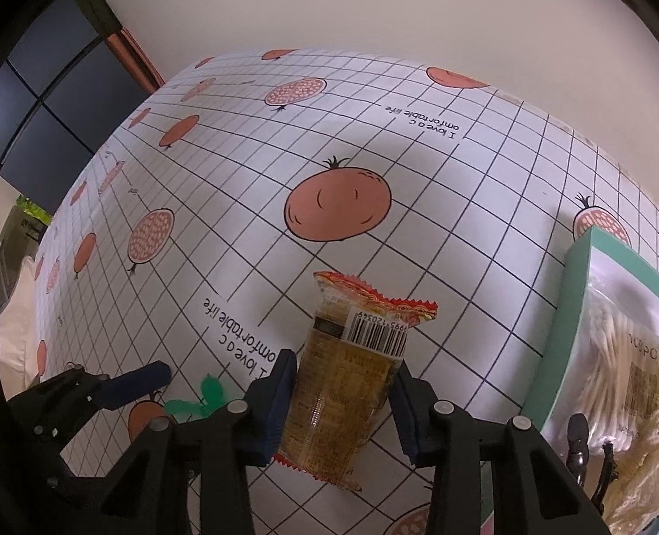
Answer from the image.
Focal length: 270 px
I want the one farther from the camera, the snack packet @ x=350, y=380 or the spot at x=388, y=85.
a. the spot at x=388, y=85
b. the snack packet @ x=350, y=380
a

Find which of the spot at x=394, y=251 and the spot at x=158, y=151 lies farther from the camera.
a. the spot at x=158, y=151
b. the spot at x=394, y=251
a

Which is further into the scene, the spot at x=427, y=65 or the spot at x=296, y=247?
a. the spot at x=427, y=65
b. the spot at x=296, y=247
a

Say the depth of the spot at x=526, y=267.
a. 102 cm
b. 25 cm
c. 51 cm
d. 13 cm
d

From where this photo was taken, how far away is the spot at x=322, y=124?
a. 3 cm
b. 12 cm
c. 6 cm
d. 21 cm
d

